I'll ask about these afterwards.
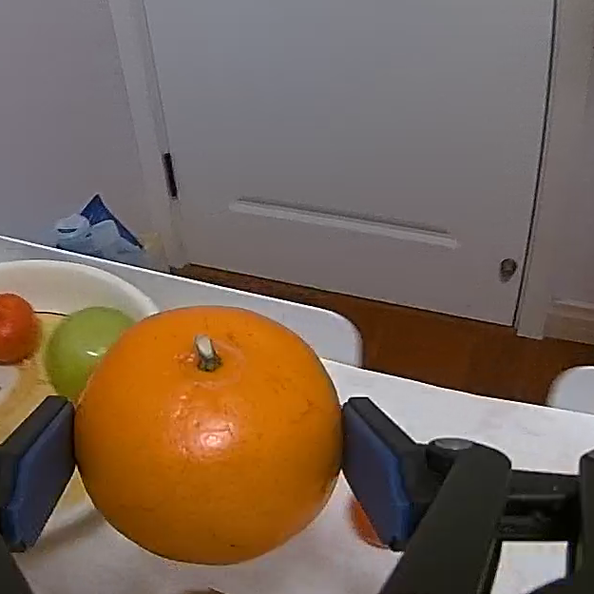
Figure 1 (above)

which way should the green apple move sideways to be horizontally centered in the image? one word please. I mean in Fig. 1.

right

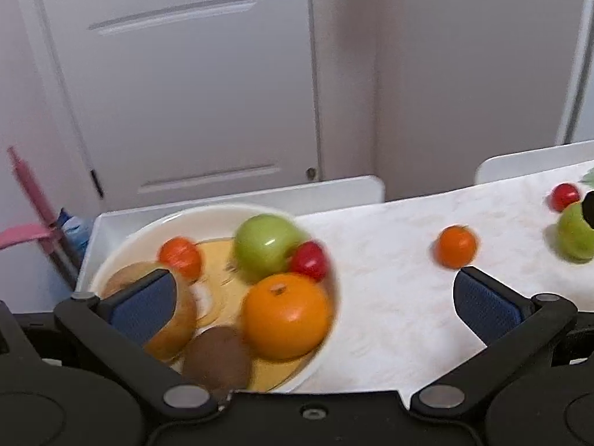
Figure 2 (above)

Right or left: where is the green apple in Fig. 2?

right

